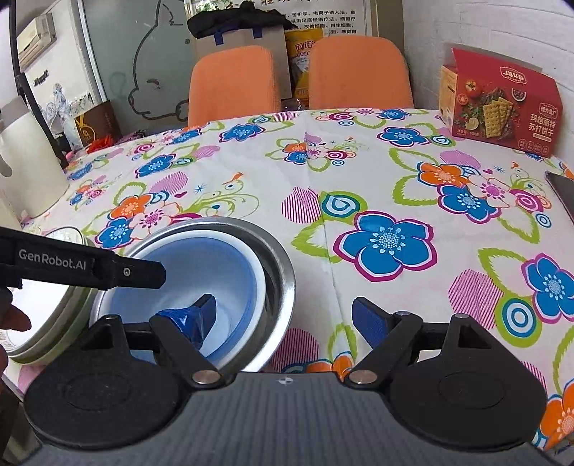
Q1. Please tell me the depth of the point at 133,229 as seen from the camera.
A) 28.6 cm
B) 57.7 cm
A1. A

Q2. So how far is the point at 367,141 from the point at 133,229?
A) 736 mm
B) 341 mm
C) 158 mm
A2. B

